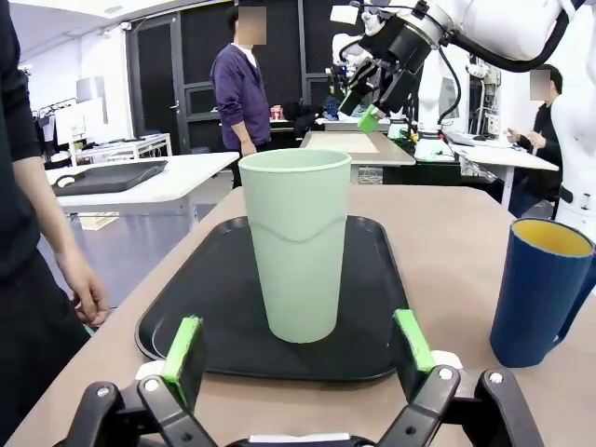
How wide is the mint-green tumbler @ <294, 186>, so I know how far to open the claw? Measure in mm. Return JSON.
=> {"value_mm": 71}
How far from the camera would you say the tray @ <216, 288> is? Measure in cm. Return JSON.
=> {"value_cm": 38.6}
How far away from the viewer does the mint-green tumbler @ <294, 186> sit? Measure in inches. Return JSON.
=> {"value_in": 8.8}
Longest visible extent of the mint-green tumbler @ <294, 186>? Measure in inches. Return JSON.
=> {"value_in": 6.8}
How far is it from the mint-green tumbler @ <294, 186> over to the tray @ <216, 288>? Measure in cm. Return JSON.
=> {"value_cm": 21.1}
